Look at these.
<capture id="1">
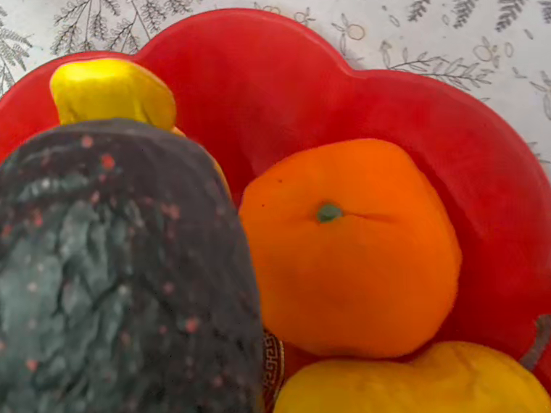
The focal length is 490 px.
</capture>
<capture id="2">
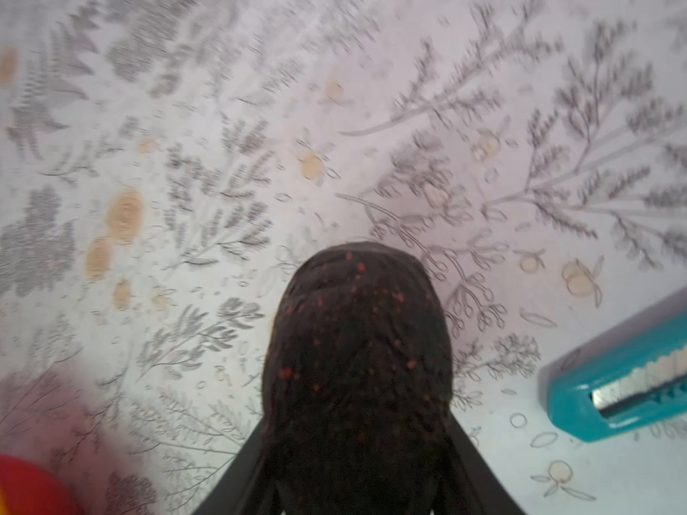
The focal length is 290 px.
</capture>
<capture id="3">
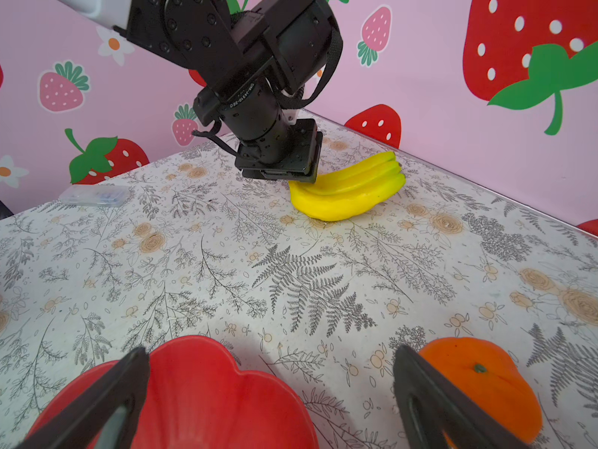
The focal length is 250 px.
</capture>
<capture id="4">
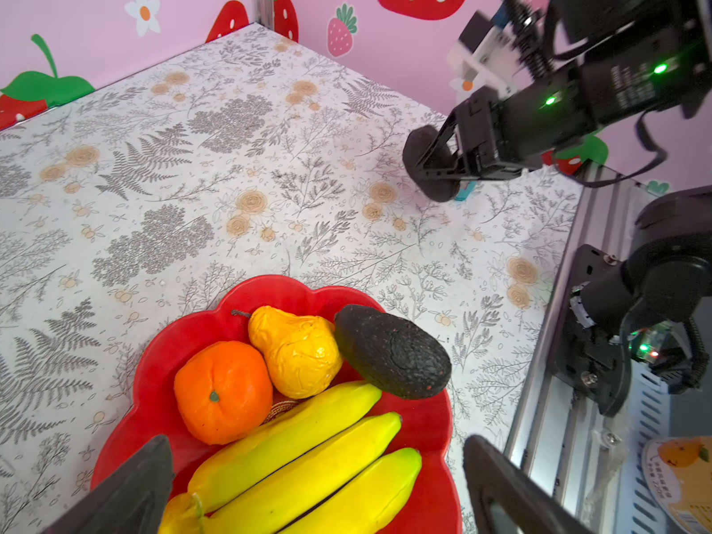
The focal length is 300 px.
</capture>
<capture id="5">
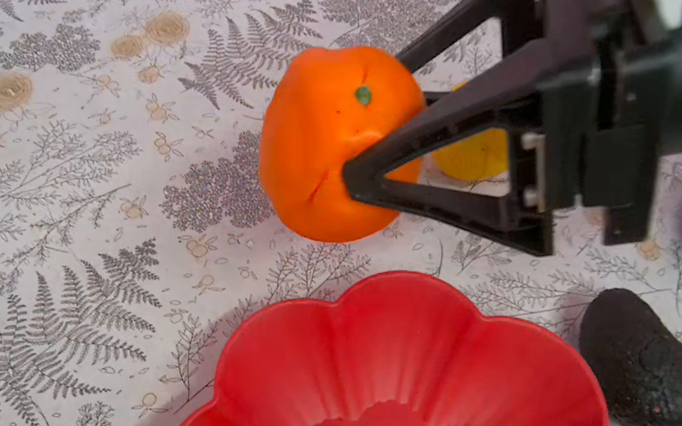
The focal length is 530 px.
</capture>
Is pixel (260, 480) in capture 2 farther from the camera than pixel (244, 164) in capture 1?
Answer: no
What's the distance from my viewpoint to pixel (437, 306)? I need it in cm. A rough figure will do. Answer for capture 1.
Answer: 18
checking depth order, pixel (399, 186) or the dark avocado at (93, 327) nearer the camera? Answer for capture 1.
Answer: dark avocado at (93, 327)
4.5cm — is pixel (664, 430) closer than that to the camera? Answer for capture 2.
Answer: no
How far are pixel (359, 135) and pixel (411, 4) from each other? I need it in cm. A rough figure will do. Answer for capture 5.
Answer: 38
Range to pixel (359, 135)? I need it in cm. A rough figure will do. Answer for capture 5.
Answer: 21
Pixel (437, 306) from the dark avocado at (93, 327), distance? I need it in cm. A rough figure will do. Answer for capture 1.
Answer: 14
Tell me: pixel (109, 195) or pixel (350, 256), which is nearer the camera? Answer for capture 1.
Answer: pixel (109, 195)
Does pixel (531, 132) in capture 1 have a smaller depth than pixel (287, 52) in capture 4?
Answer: yes
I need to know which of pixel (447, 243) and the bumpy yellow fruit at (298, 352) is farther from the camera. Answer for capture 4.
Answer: pixel (447, 243)
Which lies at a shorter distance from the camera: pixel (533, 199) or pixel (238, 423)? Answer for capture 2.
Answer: pixel (533, 199)
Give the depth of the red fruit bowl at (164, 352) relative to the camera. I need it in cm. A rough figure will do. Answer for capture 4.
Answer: 22
